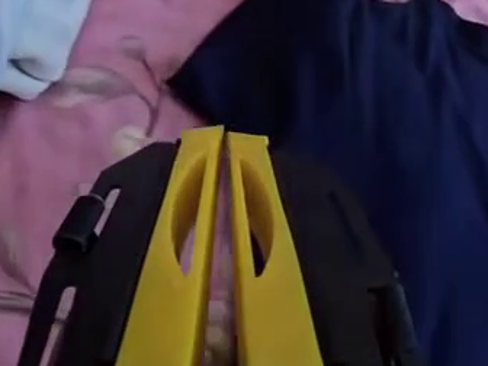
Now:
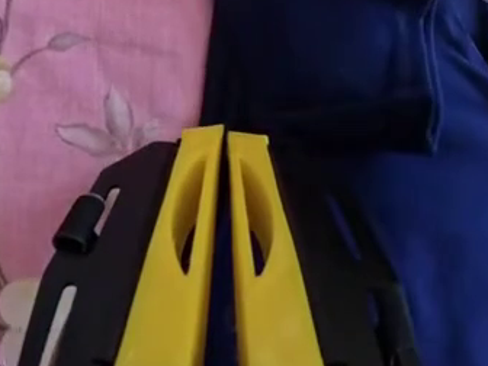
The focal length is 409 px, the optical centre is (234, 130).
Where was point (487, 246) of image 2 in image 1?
[470, 351]
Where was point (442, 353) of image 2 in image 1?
out of view
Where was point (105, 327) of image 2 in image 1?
on the gripper
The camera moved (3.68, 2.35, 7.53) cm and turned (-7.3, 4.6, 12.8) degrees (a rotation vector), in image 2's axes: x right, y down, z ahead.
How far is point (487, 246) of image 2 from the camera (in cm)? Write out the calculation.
In image 1: (470, 351)
Lens distortion: too large to triangulate
Estimated depth: about 20.1 cm
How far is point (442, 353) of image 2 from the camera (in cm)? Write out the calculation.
In image 1: out of view, so can't triangulate
Estimated depth: about 17.2 cm
